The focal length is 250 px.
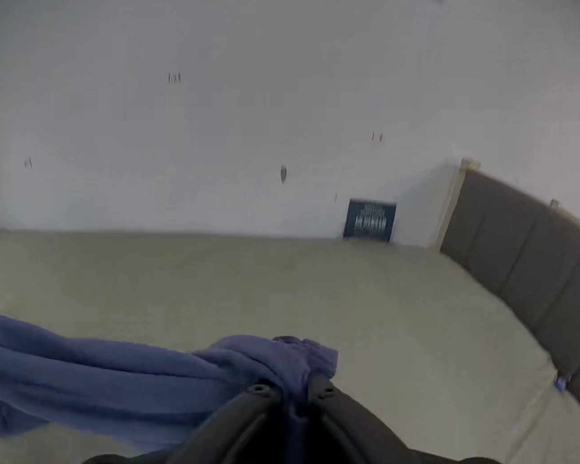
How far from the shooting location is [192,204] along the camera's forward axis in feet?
2.531

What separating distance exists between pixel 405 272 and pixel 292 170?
1.442 feet

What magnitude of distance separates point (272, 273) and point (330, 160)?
0.377 m

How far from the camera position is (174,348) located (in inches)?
14.83

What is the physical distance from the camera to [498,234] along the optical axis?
1.866 feet

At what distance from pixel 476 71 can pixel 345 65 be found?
46.9 centimetres

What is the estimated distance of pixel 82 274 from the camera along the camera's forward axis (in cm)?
52.7

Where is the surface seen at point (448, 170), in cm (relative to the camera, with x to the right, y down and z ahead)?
(53.9, -22.7, 75.2)

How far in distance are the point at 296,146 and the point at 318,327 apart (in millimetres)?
504

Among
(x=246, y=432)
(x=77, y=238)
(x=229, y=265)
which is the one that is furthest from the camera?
(x=77, y=238)

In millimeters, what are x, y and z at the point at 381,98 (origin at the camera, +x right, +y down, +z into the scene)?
(263, -400, 658)

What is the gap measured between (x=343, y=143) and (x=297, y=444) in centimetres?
74.6

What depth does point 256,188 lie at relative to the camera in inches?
30.04

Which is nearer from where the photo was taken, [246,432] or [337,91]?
[246,432]

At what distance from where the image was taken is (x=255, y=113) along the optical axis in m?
0.670

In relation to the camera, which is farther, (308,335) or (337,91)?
(337,91)

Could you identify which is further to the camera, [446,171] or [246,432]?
[446,171]

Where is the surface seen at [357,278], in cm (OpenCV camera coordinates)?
(17.0, 11.5, 61.8)

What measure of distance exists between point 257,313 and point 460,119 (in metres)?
0.851

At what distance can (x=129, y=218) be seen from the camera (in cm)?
77.3

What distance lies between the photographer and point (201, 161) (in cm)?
71.6

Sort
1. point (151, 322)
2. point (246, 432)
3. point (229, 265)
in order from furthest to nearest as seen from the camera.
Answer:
point (229, 265)
point (151, 322)
point (246, 432)

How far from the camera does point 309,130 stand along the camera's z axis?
0.698m
